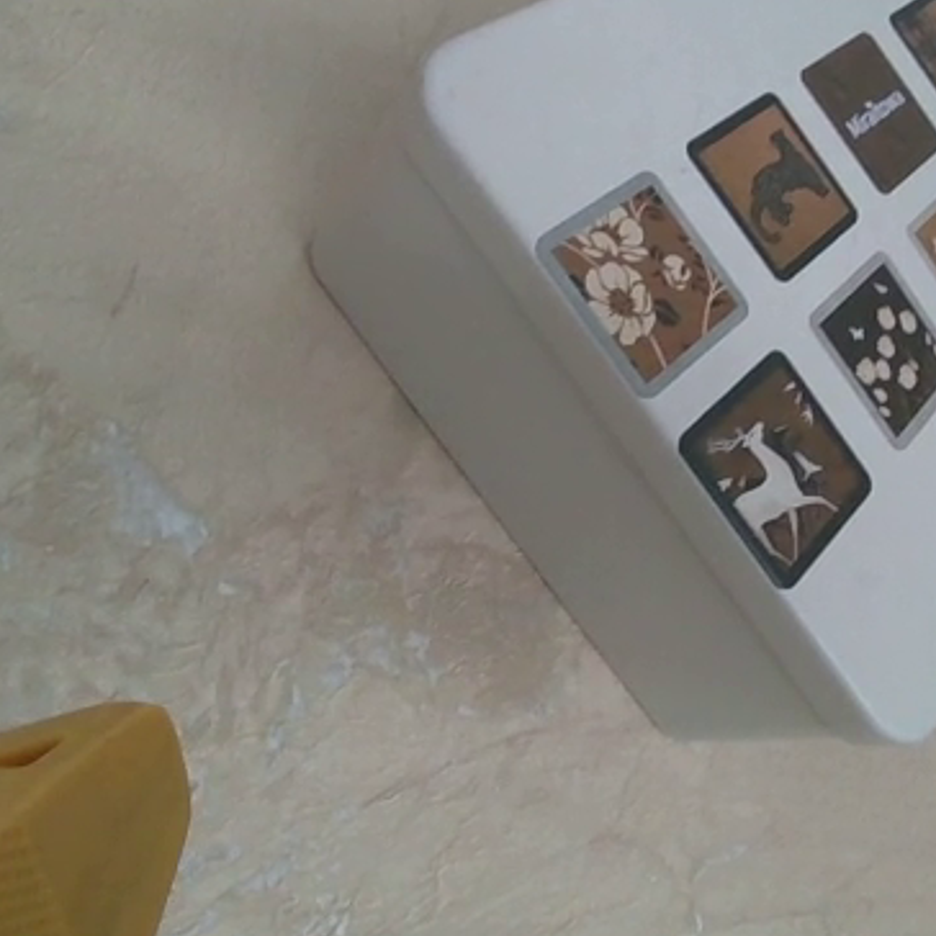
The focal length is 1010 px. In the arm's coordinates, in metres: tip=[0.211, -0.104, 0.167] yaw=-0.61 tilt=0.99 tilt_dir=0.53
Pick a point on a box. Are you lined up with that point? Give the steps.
Box: at (837, 276)
Where the gripper would land if lowered straight down: (236, 771)
Gap right in the image ≈ 0.104 m
Gap up in the image ≈ 0.112 m
Image right, in the arm's axes = (cos(yaw), sin(yaw)) = (cos(-0.61), sin(-0.61)) = (0.820, -0.573)
Image up, in the arm's axes = (-sin(yaw), cos(yaw)) = (0.573, 0.820)
Move = gap right × image right + gap up × image up = 0.104 × (0.820, -0.573) + 0.112 × (0.573, 0.820) = (0.149, 0.032) m
Target = tip + move = (0.211, -0.104) + (0.149, 0.032) = (0.360, -0.072) m
Length of the move = √(0.149² + 0.032²) = 0.152 m
Lined up (within 0.02 m)? 0.152 ≥ 0.02, so no
